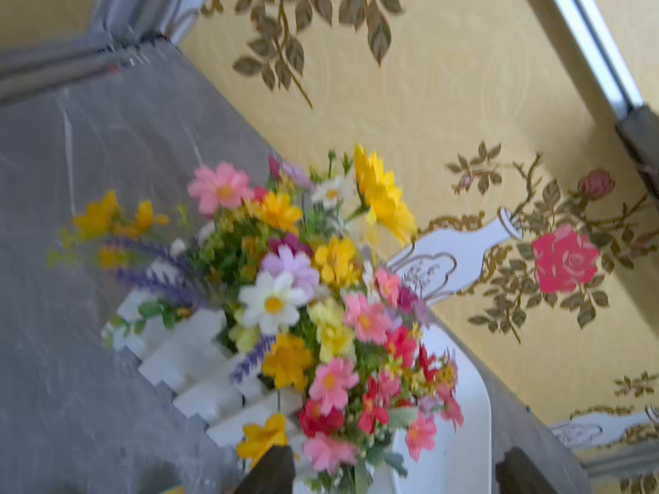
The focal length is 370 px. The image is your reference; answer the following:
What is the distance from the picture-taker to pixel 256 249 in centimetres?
23.6

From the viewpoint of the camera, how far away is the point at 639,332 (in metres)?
0.58

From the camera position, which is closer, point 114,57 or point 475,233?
point 114,57

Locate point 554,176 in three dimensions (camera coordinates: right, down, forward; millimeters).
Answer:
(328, -97, 490)

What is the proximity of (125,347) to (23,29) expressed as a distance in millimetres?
328

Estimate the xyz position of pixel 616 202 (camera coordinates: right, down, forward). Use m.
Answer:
(0.425, -0.063, 0.483)

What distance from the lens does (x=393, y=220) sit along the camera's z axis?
0.25 metres

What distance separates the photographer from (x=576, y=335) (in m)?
0.62

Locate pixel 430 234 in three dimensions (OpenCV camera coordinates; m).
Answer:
(0.172, -0.019, 0.596)

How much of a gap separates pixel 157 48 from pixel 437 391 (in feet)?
1.69

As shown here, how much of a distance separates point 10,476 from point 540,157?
23.38 inches

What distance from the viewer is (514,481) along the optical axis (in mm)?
76

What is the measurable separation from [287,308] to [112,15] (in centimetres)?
48.7

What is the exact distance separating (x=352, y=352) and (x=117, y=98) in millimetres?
368

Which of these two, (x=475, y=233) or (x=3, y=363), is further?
(x=475, y=233)

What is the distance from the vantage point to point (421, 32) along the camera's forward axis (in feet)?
1.48

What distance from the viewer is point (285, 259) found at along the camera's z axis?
0.22m

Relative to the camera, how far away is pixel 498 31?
0.42 metres

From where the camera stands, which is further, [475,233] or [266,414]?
[475,233]

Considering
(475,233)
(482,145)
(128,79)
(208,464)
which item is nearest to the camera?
(208,464)

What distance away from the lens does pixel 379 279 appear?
10.11 inches

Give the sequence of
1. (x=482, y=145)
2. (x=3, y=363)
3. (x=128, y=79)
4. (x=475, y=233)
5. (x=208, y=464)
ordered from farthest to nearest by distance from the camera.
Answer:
(x=475, y=233) > (x=482, y=145) > (x=128, y=79) > (x=208, y=464) > (x=3, y=363)

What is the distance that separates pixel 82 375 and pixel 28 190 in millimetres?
145
